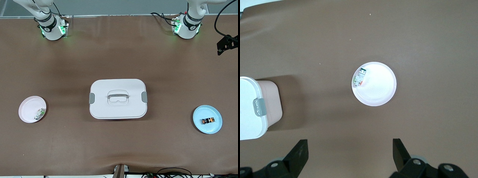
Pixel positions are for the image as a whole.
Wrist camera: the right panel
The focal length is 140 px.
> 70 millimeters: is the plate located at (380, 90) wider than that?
yes
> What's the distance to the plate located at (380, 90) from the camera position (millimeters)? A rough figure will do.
about 609 millimeters
